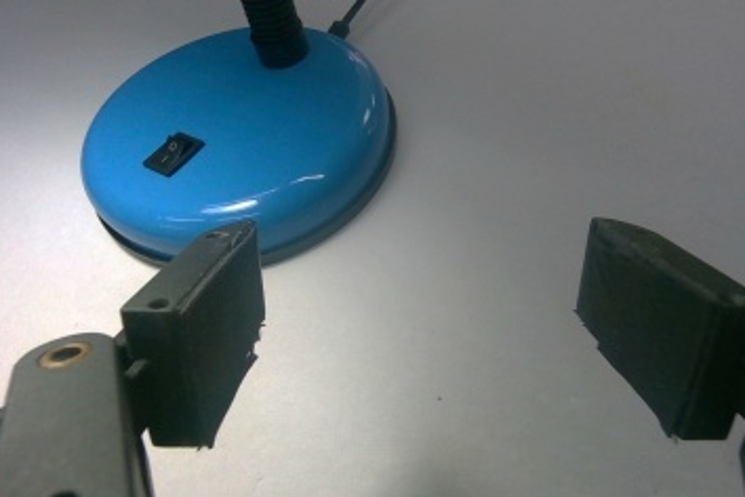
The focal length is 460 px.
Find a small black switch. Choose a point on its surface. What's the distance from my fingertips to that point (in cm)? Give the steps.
Where the fingertips would meet: pixel (424, 279), depth: about 11.2 cm
Small black switch: pixel (179, 148), depth: about 18.5 cm
Ahead = object depth - fingertip depth = 18.5 - 11.2 = 7.3 cm
Right of the fingertips: about -9.4 cm
Down from the fingertips: about -4.9 cm
Straight-line distance = sqrt(ahead^2 + right^2 + down^2) = sqrt(7.3^2 + (-9.4)^2 + (-4.9)^2) = 12.9 cm
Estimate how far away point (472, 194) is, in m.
0.190
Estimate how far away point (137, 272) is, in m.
0.184
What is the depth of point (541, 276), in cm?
16.5
